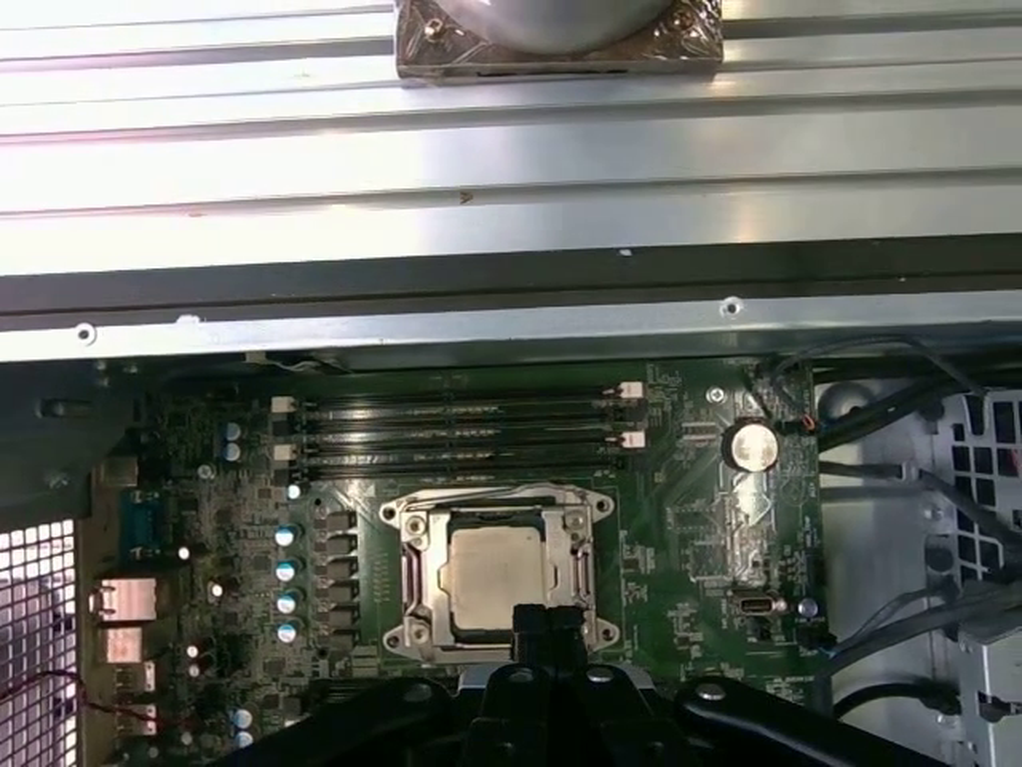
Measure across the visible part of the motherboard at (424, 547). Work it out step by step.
Physical size ≈ 30.4 cm
Edges: (99, 581), (819, 506)
Size in pixels = √((819 − 99)² + (581 − 506)²) = 724 px
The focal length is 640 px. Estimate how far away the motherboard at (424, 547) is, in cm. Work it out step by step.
Distance = focal length × physical size / size in pixels = 640 × 30.4 / 724 = 26.9 cm
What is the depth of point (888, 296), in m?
0.132
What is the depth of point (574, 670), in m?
0.122
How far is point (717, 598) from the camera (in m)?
0.276
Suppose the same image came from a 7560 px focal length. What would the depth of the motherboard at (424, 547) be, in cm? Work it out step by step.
Distance = focal length × physical size / size in pixels = 7560 × 30.4 / 724 = 317.4 cm
